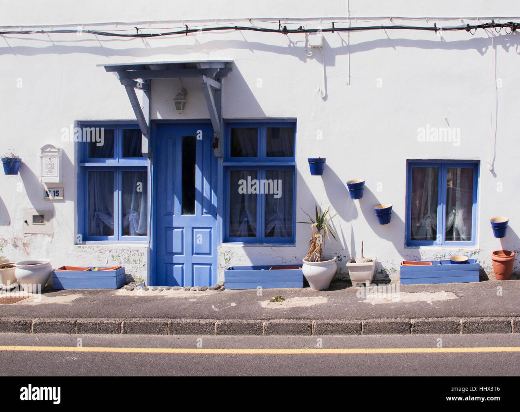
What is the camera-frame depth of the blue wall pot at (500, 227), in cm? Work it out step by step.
Edges: (499, 216), (499, 238)
Physical size parallel to the image plane ≈ 35.3 cm
Size in pixels = 238 − 216 = 22 px
Focal length ≈ 440 px
Depth = focal length × physical size ÷ size in pixels = 440 × 35.3 ÷ 22 = 706.0 cm
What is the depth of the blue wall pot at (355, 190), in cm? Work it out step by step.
Edges: (355, 179), (355, 199)
Physical size parallel to the image plane ≈ 32.4 cm
Size in pixels = 199 − 179 = 20 px
Depth = focal length × physical size ÷ size in pixels = 440 × 32.4 ÷ 20 = 712.8 cm
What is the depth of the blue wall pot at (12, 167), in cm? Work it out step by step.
Edges: (1, 160), (21, 160)
Physical size parallel to the image plane ≈ 33.8 cm
Size in pixels = 21 − 1 = 20 px
Depth = focal length × physical size ÷ size in pixels = 440 × 33.8 ÷ 20 = 743.6 cm
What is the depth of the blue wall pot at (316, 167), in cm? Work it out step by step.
Edges: (307, 160), (326, 160)
Physical size parallel to the image plane ≈ 29.7 cm
Size in pixels = 326 − 307 = 19 px
Depth = focal length × physical size ÷ size in pixels = 440 × 29.7 ÷ 19 = 687.8 cm
